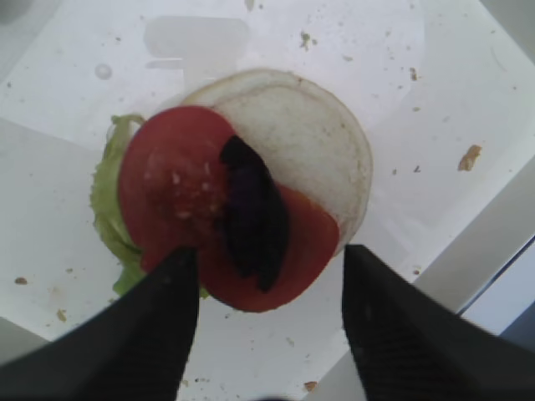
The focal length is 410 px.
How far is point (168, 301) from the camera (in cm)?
9.1
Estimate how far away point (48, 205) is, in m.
0.169
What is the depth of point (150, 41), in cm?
15.5
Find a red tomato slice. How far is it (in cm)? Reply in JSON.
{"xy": [172, 191], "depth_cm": 14.3}
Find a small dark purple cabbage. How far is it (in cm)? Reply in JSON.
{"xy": [255, 215], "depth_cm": 13.8}
